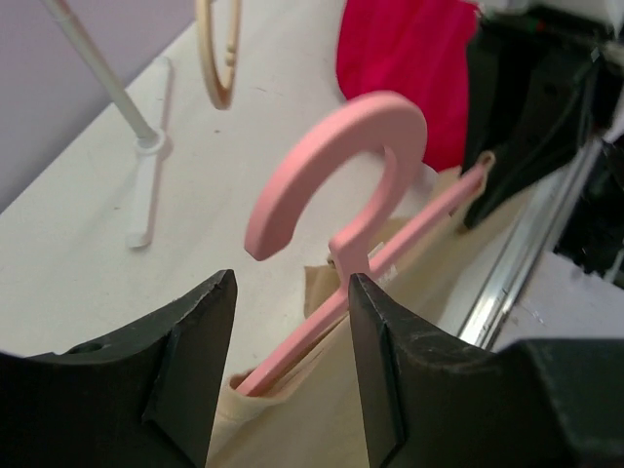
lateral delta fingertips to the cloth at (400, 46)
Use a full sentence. The horizontal offset in the image from the tool tip to the cloth at (400, 46) is 12.2 centimeters to the right.
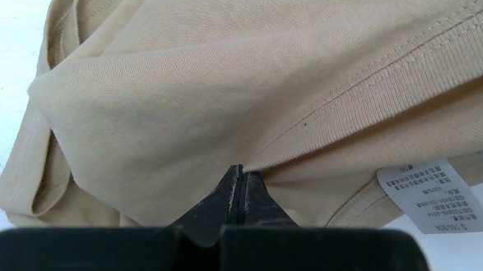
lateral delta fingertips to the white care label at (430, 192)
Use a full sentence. The horizontal offset in the image from the tool tip to the white care label at (430, 192) is 9.4 centimeters to the right.
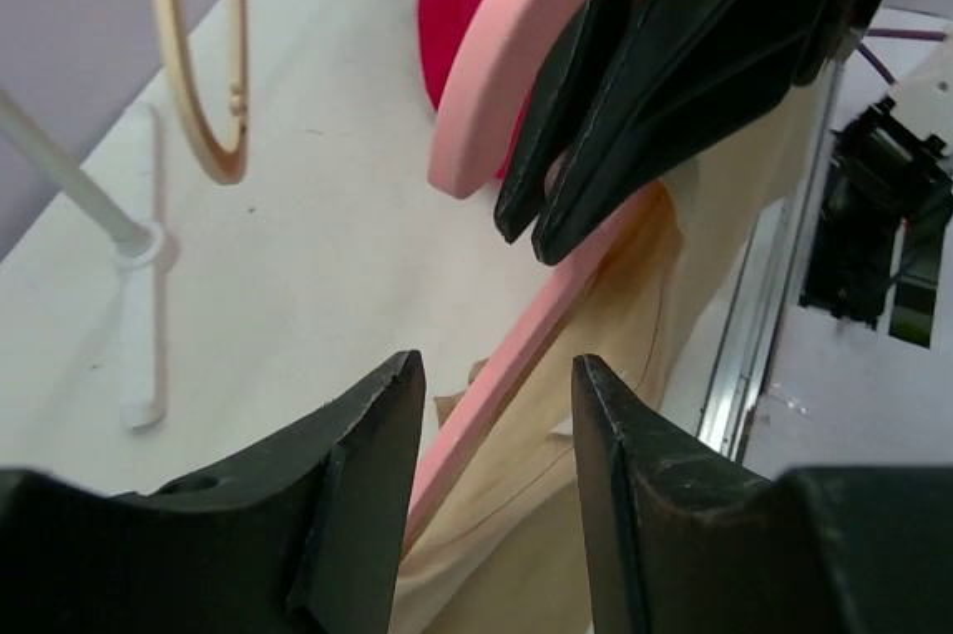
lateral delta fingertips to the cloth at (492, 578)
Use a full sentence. The horizontal offset in the image from the tool tip to the cloth at (492, 578) is 1.5 centimeters to the left.
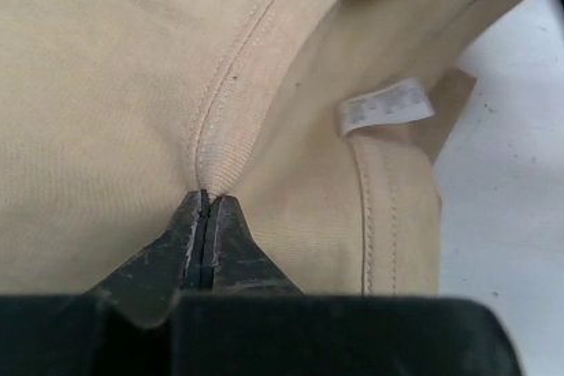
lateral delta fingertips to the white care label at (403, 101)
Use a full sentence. The horizontal offset in the image from the tool tip to the white care label at (403, 101) is 7.3 centimeters to the right.
